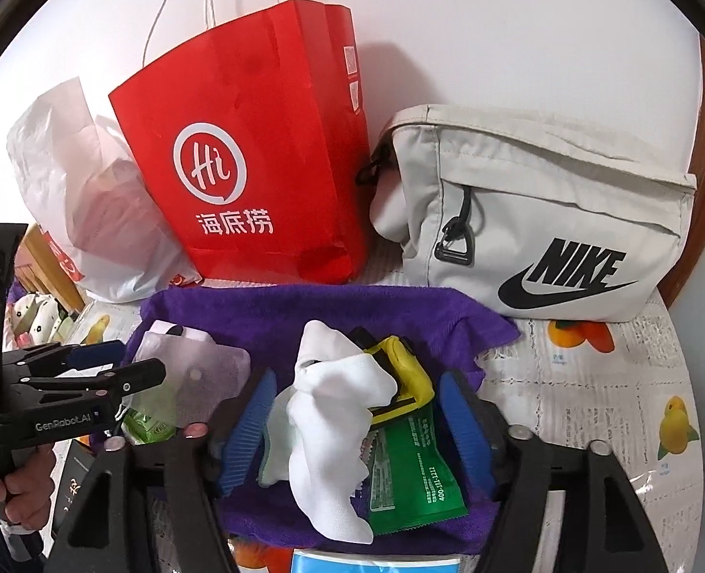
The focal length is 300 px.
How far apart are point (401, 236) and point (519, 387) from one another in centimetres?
17.5

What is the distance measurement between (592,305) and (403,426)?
20.6 cm

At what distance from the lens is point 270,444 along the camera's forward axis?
7.29 inches

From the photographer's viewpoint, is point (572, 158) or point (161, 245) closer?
point (572, 158)

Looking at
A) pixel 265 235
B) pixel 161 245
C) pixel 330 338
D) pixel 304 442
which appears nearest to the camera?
pixel 304 442

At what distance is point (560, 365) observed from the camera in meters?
0.216

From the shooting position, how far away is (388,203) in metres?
0.265

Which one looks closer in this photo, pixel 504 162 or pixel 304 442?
pixel 304 442

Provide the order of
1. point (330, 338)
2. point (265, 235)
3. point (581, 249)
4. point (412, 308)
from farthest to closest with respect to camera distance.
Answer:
point (265, 235) → point (412, 308) → point (581, 249) → point (330, 338)

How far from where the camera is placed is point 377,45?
0.232 metres

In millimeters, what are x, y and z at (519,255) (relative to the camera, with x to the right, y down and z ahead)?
(130, -25, 207)

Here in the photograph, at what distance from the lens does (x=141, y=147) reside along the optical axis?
22.6 centimetres

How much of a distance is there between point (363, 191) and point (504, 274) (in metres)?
0.157

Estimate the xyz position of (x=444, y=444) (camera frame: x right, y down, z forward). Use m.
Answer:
(0.061, 0.105, 0.172)

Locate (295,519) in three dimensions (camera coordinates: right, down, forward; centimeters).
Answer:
(-4.0, 15.7, 15.4)

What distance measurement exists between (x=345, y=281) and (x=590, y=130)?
0.300 metres

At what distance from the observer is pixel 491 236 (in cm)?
21.2

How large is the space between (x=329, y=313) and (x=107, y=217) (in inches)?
11.71

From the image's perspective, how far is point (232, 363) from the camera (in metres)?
0.248

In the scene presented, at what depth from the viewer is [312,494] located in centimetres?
11.3

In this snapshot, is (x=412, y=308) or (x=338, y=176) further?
(x=412, y=308)

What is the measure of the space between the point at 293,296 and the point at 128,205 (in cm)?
25.4

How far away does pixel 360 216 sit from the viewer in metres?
0.293
